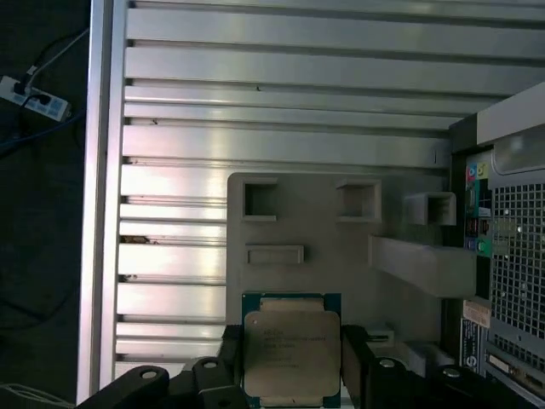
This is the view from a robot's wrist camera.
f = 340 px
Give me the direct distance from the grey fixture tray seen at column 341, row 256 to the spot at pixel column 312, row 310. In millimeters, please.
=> 192
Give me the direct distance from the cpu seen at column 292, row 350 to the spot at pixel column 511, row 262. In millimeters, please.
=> 220
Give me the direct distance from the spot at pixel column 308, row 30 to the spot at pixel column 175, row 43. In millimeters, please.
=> 137
